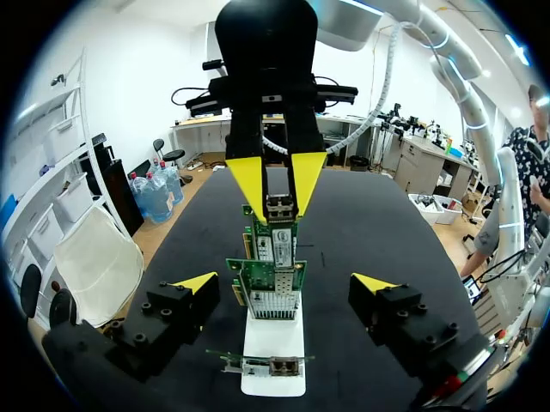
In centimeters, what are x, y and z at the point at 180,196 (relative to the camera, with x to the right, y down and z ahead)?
(-114.8, -14.4, 179.3)

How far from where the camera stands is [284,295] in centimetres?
16.6

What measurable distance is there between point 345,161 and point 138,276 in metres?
2.773

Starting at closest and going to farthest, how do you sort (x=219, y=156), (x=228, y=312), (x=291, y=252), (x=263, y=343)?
(x=291, y=252) < (x=263, y=343) < (x=228, y=312) < (x=219, y=156)

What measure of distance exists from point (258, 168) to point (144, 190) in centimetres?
179.0

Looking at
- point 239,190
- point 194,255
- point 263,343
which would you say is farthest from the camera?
point 239,190

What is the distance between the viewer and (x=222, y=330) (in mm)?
208

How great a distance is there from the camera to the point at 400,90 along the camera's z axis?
6.437 feet

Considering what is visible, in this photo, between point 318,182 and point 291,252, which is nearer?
point 291,252

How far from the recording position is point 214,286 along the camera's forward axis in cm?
9.1

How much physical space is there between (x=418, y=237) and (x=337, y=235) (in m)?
0.227

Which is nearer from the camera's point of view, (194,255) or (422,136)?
(194,255)

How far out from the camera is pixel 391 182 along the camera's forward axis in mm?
598

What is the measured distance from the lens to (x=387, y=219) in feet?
1.374

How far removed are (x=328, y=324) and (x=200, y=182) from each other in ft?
7.683

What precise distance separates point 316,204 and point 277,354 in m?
0.361

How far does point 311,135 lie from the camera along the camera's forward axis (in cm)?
12.7

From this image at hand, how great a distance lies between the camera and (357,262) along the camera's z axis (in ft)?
1.031

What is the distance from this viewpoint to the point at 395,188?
560 mm

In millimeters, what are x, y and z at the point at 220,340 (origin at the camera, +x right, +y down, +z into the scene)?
(-89, 184, 195)

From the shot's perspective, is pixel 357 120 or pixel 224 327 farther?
pixel 357 120

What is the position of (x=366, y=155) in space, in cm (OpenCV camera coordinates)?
(127.2, -82.9, 247.6)

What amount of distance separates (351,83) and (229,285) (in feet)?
9.950
